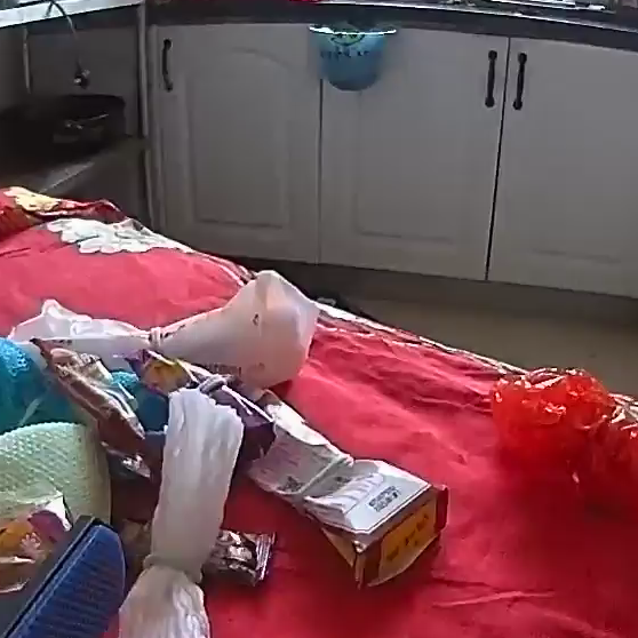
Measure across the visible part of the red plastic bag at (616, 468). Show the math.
Physical size ~ 4.6 cm
Opposite edges: (602, 506), (637, 415)
Apparent size = sqrt((637 - 602)**2 + (506 - 415)**2) = 97 px
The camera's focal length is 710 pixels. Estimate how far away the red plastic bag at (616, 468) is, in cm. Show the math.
Depth = focal length * physical size / apparent size = 710 * 4.6 / 97 = 33.7 cm
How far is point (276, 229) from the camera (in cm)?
173.1
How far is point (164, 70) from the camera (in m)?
1.560
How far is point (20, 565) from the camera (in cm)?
22.0
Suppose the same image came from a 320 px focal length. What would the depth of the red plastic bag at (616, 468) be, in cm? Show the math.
Depth = focal length * physical size / apparent size = 320 * 4.6 / 97 = 15.2 cm
